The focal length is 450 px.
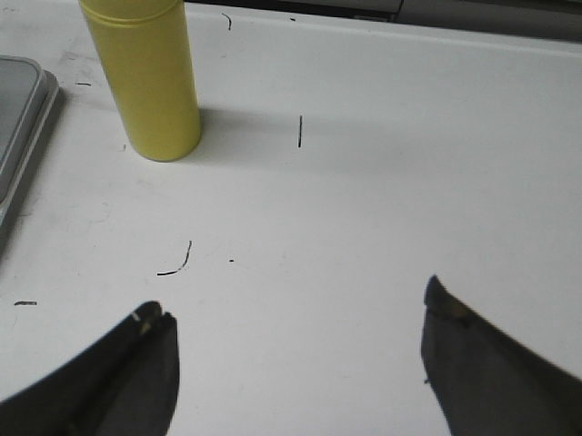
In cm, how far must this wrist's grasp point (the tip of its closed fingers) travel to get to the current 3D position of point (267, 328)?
22.0

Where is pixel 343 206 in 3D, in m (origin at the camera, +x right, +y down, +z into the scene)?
(0.048, -0.001, 0.387)

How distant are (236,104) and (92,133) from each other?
13.3 centimetres

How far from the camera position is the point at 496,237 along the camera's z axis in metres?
0.38

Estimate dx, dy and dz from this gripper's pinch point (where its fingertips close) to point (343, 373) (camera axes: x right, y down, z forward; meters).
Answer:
(0.036, 0.085, 0.201)

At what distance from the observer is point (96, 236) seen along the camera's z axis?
0.35m

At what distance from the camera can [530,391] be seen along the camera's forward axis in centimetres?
7.0

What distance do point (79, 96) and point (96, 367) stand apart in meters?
0.40

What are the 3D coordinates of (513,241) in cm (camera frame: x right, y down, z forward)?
(19.1, 2.9, 38.3)

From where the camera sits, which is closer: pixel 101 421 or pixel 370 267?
pixel 101 421

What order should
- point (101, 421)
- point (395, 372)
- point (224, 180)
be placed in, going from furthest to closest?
point (224, 180) → point (395, 372) → point (101, 421)

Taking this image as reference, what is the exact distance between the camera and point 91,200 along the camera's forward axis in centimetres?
36.7

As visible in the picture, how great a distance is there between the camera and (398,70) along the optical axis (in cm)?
47.7

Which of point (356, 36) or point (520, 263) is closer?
point (520, 263)

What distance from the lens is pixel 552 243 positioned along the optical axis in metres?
0.39

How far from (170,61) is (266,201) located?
137 mm

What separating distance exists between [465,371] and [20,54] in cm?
49.2

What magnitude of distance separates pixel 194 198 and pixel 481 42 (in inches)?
14.54

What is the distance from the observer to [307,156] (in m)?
0.41

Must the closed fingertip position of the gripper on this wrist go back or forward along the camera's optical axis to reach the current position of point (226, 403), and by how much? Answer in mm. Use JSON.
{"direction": "forward", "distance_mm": 185}

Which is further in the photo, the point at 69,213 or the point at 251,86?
the point at 251,86

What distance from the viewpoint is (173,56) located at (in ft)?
0.99

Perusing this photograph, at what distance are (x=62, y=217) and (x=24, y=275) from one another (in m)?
0.05

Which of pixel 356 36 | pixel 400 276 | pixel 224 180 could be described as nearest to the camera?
pixel 400 276

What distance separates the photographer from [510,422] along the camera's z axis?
7.3 centimetres

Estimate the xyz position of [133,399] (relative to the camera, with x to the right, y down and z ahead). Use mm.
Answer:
(-31, 38, 89)

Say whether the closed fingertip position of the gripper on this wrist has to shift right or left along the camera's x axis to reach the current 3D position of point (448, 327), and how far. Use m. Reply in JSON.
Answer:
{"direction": "right", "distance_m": 0.032}
